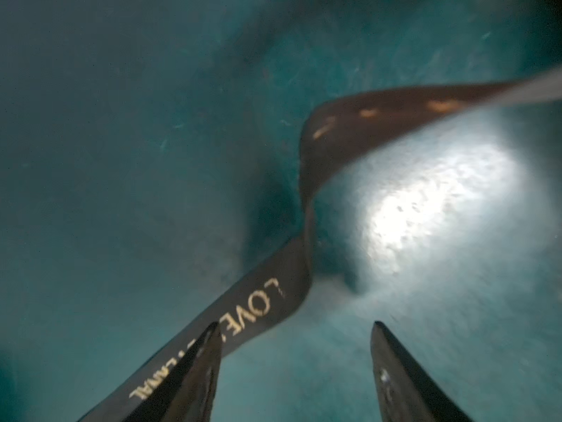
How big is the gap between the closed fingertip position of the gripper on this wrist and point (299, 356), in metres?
0.037

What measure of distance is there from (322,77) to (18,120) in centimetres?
11.6

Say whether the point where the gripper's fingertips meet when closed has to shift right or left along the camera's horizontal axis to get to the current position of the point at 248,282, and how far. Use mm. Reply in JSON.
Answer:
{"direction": "left", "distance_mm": 20}

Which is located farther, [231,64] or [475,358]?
[475,358]

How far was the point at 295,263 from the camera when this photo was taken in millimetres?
102

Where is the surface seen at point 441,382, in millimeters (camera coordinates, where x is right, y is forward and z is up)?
(85, 121, -84)

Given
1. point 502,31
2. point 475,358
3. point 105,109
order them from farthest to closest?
1. point 475,358
2. point 105,109
3. point 502,31

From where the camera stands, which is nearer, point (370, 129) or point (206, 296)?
point (370, 129)

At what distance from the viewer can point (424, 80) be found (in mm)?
75

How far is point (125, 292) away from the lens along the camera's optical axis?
0.122 meters

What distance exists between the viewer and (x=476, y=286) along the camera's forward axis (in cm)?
9.9

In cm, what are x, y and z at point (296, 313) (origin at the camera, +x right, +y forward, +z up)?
(0.8, 11.4, -4.6)

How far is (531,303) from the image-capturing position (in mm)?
99

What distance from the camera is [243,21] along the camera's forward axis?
0.249ft

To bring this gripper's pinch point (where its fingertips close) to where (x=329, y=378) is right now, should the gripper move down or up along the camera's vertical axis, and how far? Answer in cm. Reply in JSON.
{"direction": "down", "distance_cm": 3.6}

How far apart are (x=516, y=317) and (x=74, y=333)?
8.71 inches

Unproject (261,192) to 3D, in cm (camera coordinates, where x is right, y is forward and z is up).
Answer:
(-0.8, 9.5, 0.7)

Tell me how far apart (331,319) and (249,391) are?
6.7 centimetres

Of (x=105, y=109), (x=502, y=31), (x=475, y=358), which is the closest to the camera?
(x=502, y=31)

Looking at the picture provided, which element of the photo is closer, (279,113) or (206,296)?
(279,113)

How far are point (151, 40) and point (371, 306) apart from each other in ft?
0.430

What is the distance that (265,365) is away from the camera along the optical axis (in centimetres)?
12.9

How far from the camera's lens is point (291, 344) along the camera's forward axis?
12.2 cm

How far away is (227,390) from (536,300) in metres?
0.160

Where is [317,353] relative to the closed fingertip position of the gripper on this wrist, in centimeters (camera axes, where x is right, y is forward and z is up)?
(1.4, 2.7, -2.0)

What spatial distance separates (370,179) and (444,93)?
0.035m

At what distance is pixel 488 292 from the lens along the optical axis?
3.91 inches
